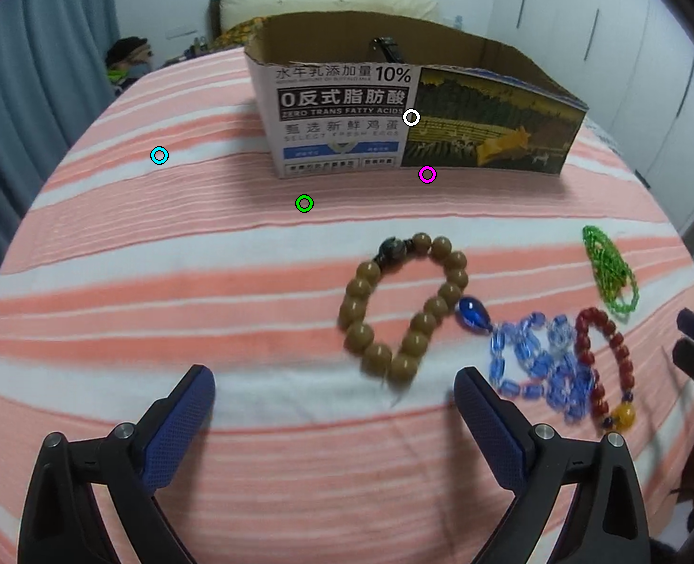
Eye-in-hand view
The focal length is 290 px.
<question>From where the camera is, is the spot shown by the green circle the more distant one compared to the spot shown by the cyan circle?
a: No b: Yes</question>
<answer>a</answer>
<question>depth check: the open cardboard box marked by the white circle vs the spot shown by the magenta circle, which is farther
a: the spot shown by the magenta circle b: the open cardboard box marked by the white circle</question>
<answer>a</answer>
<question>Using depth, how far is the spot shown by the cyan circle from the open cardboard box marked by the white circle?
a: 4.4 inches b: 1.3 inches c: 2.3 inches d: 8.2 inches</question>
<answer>d</answer>
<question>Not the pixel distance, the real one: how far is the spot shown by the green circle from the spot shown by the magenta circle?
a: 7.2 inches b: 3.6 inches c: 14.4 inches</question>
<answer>b</answer>
